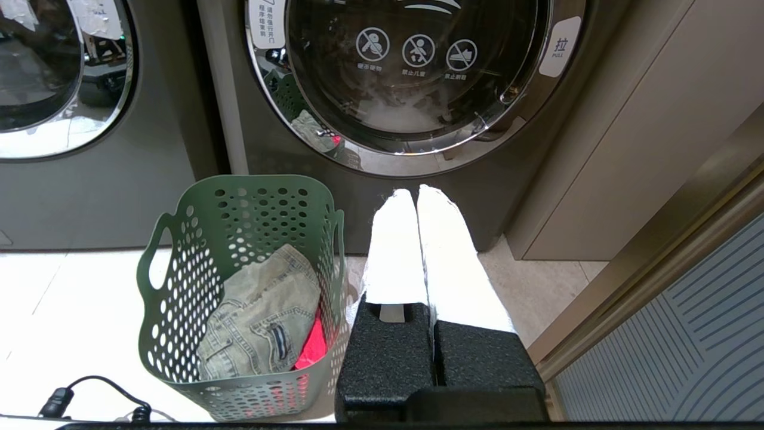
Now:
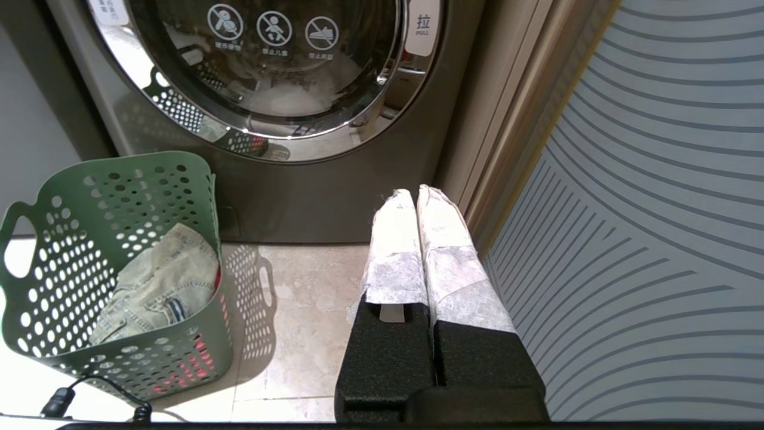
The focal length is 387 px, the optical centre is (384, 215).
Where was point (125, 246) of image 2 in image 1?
[234, 256]
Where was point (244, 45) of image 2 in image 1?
[385, 66]
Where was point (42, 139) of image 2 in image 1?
[165, 155]
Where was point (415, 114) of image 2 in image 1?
[527, 131]
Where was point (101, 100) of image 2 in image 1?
[231, 117]
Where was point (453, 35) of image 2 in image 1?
[581, 57]
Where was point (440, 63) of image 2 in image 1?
[563, 85]
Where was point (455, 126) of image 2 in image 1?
[555, 141]
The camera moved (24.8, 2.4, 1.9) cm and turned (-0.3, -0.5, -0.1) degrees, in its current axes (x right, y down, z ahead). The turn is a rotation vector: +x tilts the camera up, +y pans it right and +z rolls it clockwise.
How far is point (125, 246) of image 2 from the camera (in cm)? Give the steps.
Same point in image 1: (234, 256)
Lens distortion: small
Corrected for the turn = (234, 256) rotated by (0.3, 0.5, 0.1) degrees = (238, 254)
Disparity in x = 238 - 125 = 113 px
Pixels from centre = 238 - 384 = -146 px
Depth = (focal length × move right - pixels from centre × move ahead) / disparity = (387 × 24.8 - (-146) × 1.9) / 113 = (9597.6 - (-277.4)) / 113 = 9875 / 113 = 87.4 cm
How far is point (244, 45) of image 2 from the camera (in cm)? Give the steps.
Same point in image 1: (385, 66)
Lens distortion: small
Corrected for the turn = (385, 66) rotated by (0.3, 0.5, 0.1) degrees = (389, 64)
Disparity in x = 389 - 244 = 145 px
Pixels from centre = 389 - 384 = 5 px
Depth = (focal length × move right - pixels from centre × move ahead) / disparity = (387 × 24.8 - 5 × 1.9) / 145 = (9597.6 - 9.5) / 145 = 9588.1 / 145 = 66.1 cm
